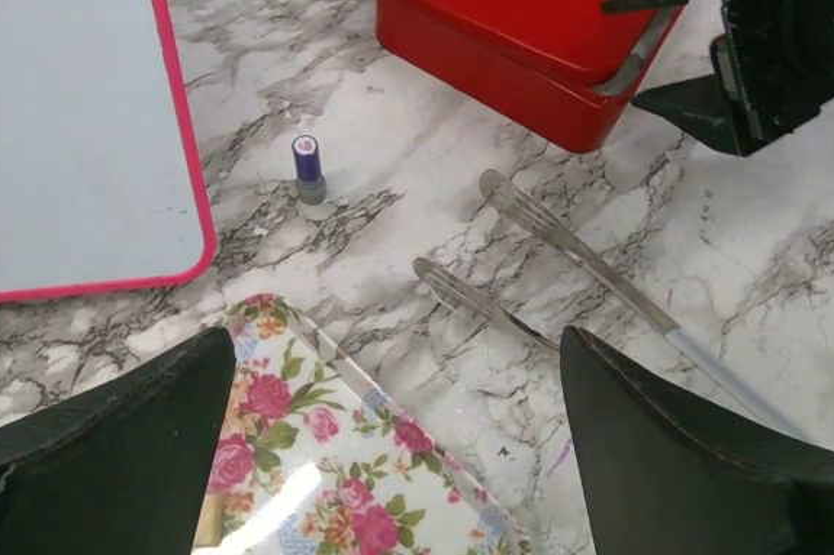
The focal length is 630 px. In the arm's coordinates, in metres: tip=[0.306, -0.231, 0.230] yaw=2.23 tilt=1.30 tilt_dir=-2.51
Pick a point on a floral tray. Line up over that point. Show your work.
Floral tray: pixel (343, 516)
Where the gripper would land: (377, 457)
Gap right in the picture: about -0.017 m
Gap up in the picture: about -0.030 m
Picture right, in the arm's axes = (cos(yaw), sin(yaw)) = (cos(2.23), sin(2.23)) = (-0.612, 0.790)
Picture up, in the arm's axes = (-sin(yaw), cos(yaw)) = (-0.790, -0.612)
Move = gap right * picture right + gap up * picture up = -0.017 * (-0.612, 0.790) + (-0.030) * (-0.790, -0.612) = (0.034, 0.005) m
Goal = tip + move = (0.306, -0.231) + (0.034, 0.005) = (0.340, -0.226) m
Distance to move = sqrt(0.034^2 + 0.005^2) = 0.034 m
Already lined up (within 0.02 m)? 0.034 >= 0.02, so no
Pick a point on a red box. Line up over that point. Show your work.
Red box: pixel (486, 71)
Where the gripper would land: (377, 457)
Gap right in the picture: about 0.065 m
Gap up in the picture: about 0.238 m
Picture right, in the arm's axes = (cos(yaw), sin(yaw)) = (cos(2.23), sin(2.23)) = (-0.612, 0.790)
Picture up, in the arm's axes = (-sin(yaw), cos(yaw)) = (-0.790, -0.612)
Move = gap right * picture right + gap up * picture up = 0.065 * (-0.612, 0.790) + 0.238 * (-0.790, -0.612) = (-0.228, -0.094) m
Goal = tip + move = (0.306, -0.231) + (-0.228, -0.094) = (0.078, -0.325) m
Distance to move = sqrt((-0.228)^2 + (-0.094)^2) = 0.247 m
Already lined up (within 0.02 m)? 0.247 >= 0.02, so no
